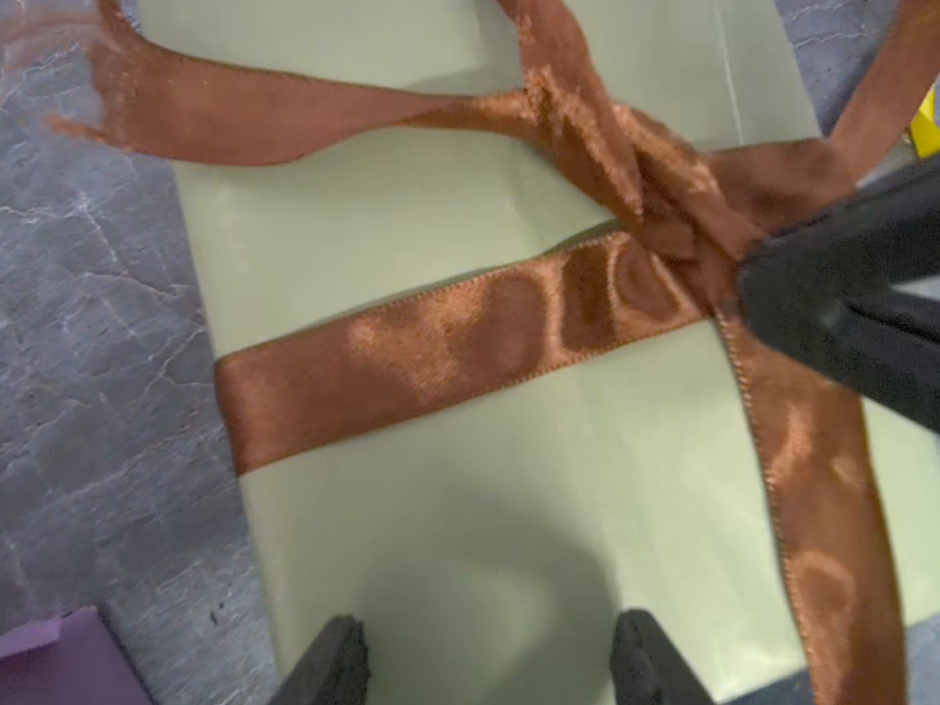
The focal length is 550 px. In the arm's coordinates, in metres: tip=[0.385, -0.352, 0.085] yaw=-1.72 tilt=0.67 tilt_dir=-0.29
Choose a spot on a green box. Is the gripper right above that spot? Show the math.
Green box: pixel (452, 516)
Spot straight below the gripper: (478, 646)
Gap right in the image ≈ -0.005 m
Gap up in the image ≈ 0.020 m
Image right, in the arm's axes = (cos(yaw), sin(yaw)) = (cos(-1.72), sin(-1.72)) = (-0.149, -0.989)
Image up, in the arm's axes = (-sin(yaw), cos(yaw)) = (0.989, -0.149)
Move = gap right · image right + gap up · image up = -0.005 · (-0.149, -0.989) + 0.020 · (0.989, -0.149) = (0.021, 0.002) m
New position = tip + move = (0.385, -0.352) + (0.021, 0.002) = (0.406, -0.350) m
Length of the move = √(0.021² + 0.002²) = 0.021 m
Lined up (within 0.02 m)? 0.021 ≥ 0.02, so no
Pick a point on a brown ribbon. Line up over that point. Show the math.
Brown ribbon: pixel (452, 344)
Spot straight below the gripper: (478, 646)
Gap right in the image ≈ -0.005 m
Gap up in the image ≈ 0.050 m
Image right, in the arm's axes = (cos(yaw), sin(yaw)) = (cos(-1.72), sin(-1.72)) = (-0.149, -0.989)
Image up, in the arm's axes = (-sin(yaw), cos(yaw)) = (0.989, -0.149)
Move = gap right · image right + gap up · image up = -0.005 · (-0.149, -0.989) + 0.050 · (0.989, -0.149) = (0.050, -0.003) m
New position = tip + move = (0.385, -0.352) + (0.050, -0.003) = (0.435, -0.355) m
Length of the move = √(0.050² + (-0.003)²) = 0.050 m
Lined up before moving (within 0.02 m)? 0.050 ≥ 0.02, so no
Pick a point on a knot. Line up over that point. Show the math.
Knot: pixel (663, 210)
Spot straight below the gripper: (478, 646)
Gap right in the image ≈ 0.035 m
Gap up in the image ≈ 0.073 m
Image right, in the arm's axes = (cos(yaw), sin(yaw)) = (cos(-1.72), sin(-1.72)) = (-0.149, -0.989)
Image up, in the arm's axes = (-sin(yaw), cos(yaw)) = (0.989, -0.149)
Move = gap right · image right + gap up · image up = 0.035 · (-0.149, -0.989) + 0.073 · (0.989, -0.149) = (0.067, -0.045) m
New position = tip + move = (0.385, -0.352) + (0.067, -0.045) = (0.452, -0.397) m
Length of the move = √(0.067² + (-0.045)²) = 0.081 m
Lined up before moving (within 0.02 m)? 0.081 ≥ 0.02, so no
